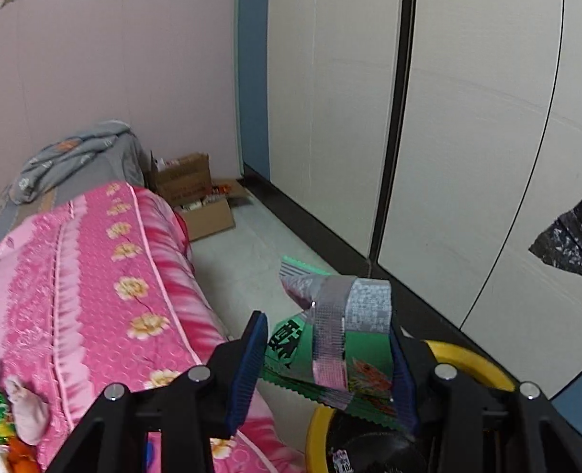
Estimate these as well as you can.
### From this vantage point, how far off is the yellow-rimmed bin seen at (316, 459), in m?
Around 0.223 meters.

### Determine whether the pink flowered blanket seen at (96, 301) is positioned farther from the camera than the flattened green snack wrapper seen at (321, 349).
Yes

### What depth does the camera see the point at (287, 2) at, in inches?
The depth is 34.7 inches.

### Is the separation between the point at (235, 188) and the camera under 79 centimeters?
No

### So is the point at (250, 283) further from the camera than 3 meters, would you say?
No

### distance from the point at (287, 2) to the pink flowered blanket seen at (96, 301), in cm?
Best guess: 116.0 centimeters.

